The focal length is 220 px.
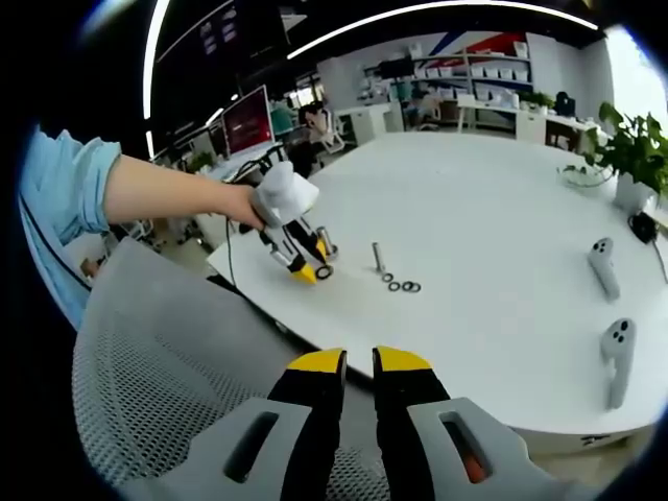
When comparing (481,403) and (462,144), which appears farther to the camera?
(462,144)

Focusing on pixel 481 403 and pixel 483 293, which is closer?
pixel 481 403

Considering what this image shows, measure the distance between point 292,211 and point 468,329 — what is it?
0.914ft

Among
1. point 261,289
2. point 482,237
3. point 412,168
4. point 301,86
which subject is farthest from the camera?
point 301,86

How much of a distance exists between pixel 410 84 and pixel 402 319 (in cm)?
473.1

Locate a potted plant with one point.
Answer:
[626,146]

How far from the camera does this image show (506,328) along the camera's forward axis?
225mm

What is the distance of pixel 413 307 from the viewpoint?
0.299 metres

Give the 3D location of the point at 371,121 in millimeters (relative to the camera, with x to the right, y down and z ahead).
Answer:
(395, -2142, 3172)

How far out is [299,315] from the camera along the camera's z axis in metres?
0.339

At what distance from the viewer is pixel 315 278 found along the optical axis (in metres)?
0.398

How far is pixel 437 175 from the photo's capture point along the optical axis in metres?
0.597

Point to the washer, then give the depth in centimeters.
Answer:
(325,272), 40.4 centimeters

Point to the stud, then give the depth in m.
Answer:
(325,241), 0.414 m

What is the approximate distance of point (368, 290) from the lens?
0.345 m

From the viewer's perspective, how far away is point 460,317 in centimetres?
26.3

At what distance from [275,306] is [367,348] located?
0.187 m

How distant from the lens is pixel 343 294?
1.154 ft

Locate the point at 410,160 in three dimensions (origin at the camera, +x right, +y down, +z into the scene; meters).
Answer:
(0.235, -0.338, 0.744)

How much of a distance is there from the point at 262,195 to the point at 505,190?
22.54 inches
